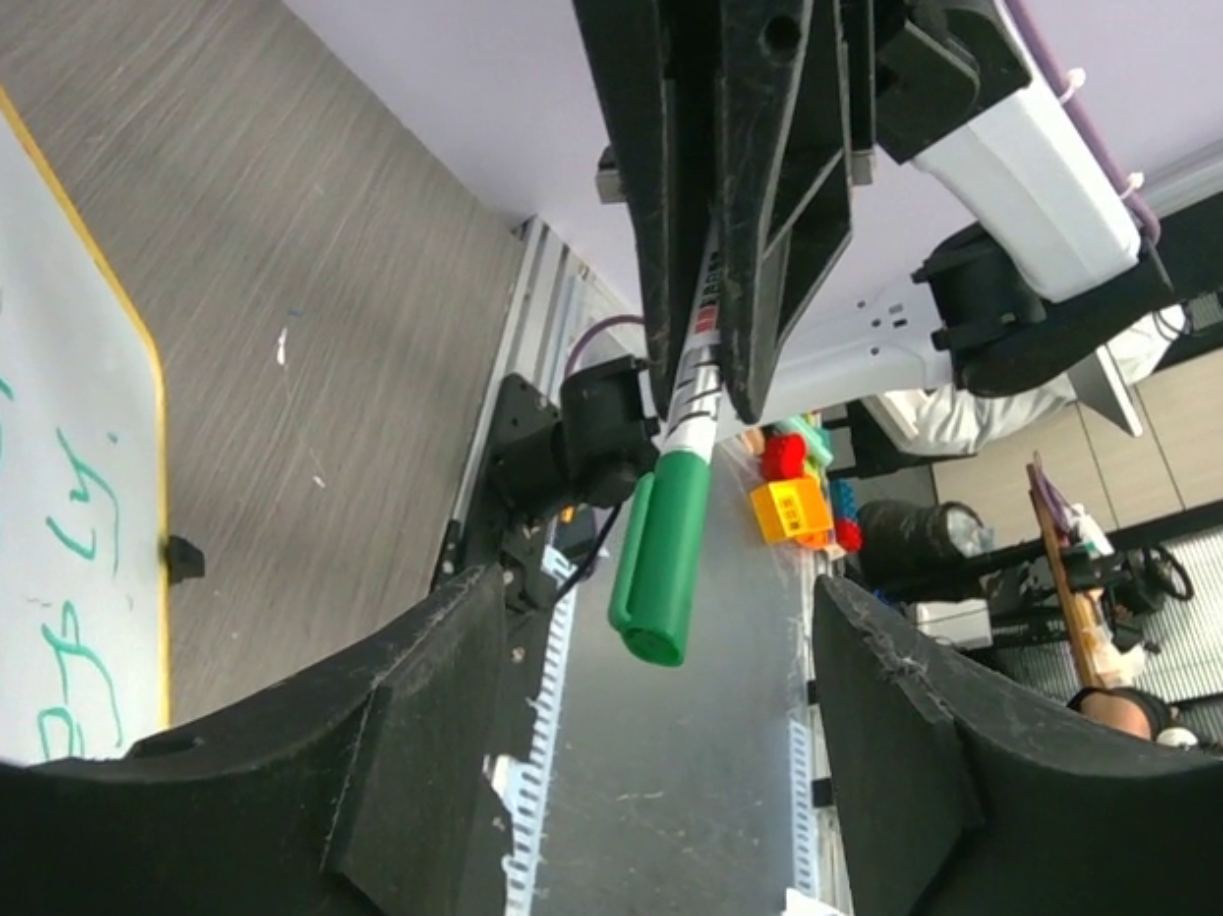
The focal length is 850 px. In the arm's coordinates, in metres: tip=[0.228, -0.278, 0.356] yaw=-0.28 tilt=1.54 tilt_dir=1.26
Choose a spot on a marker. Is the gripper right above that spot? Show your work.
Marker: at (653, 590)
Spot straight below the gripper: (654, 578)
Offset right in the picture ≈ 0.001 m
Offset up in the picture ≈ -0.002 m
Picture right, in the arm's axes = (cos(yaw), sin(yaw)) = (cos(-0.28), sin(-0.28)) = (0.961, -0.276)
Picture up, in the arm's axes = (-sin(yaw), cos(yaw)) = (0.276, 0.961)
Move = offset right · picture right + offset up · picture up = 0.001 · (0.961, -0.276) + (-0.002) · (0.276, 0.961) = (0.000, -0.002) m
New position = tip + move = (0.228, -0.278) + (0.000, -0.002) = (0.228, -0.280) m
Length of the move = √(0.000² + (-0.002)²) = 0.002 m
Lined up (within 0.02 m)? 0.002 < 0.02, so yes
